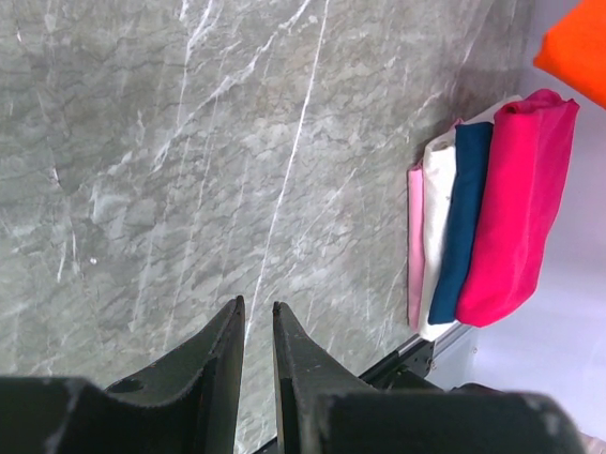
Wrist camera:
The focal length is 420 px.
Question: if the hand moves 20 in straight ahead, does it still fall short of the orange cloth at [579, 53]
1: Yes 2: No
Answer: 2: No

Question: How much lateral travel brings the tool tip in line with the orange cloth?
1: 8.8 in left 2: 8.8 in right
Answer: 2: 8.8 in right

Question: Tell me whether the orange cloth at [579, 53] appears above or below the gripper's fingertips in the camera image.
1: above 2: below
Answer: 1: above

